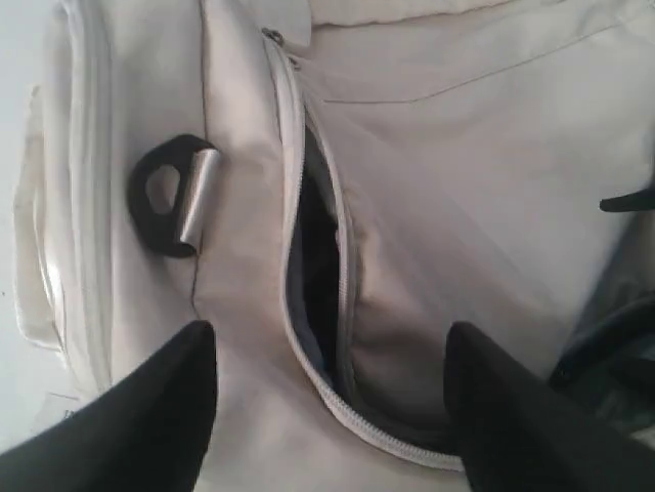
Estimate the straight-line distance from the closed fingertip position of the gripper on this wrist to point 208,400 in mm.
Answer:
30

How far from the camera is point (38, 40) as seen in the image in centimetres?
38.2

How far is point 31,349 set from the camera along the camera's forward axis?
0.334m

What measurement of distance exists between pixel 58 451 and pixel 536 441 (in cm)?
6.6

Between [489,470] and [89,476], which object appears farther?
[489,470]

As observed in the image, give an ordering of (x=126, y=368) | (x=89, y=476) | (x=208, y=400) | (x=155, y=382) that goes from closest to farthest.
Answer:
(x=89, y=476) < (x=155, y=382) < (x=208, y=400) < (x=126, y=368)

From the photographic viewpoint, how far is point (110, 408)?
79 millimetres

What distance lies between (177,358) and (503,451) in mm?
60

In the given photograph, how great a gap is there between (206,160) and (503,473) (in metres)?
0.161

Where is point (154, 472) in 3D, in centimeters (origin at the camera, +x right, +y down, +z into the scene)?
(-2.7, 3.9, 8.0)

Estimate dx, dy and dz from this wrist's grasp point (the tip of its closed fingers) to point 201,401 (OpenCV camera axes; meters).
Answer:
(-0.027, 0.005, -0.015)

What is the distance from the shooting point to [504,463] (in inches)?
3.40

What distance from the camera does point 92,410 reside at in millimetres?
79

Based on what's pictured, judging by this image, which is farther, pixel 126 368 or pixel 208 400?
pixel 126 368

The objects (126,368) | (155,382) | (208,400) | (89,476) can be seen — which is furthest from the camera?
(126,368)

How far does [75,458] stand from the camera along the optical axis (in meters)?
0.065

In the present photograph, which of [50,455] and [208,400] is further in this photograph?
[208,400]

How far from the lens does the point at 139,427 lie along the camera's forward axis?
7.5 centimetres

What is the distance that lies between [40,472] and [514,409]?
0.068 m

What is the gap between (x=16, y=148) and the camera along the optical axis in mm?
361

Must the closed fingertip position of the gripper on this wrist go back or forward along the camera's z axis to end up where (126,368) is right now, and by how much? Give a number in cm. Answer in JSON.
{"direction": "forward", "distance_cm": 5.8}

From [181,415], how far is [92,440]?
2.5 centimetres

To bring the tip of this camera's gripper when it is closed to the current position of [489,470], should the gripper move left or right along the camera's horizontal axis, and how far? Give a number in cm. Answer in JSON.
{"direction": "right", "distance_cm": 2.8}

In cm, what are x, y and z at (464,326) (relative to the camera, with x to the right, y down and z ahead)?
(3.1, 2.3, 11.3)

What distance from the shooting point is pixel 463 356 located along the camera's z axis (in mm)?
105

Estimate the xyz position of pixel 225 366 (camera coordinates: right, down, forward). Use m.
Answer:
(-0.037, 0.053, 0.189)
